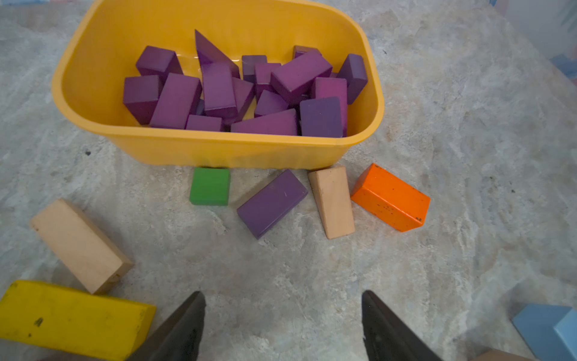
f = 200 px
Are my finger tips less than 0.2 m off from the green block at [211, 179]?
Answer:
yes
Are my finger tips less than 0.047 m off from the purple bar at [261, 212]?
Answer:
no
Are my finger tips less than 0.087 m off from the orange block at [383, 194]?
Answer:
no
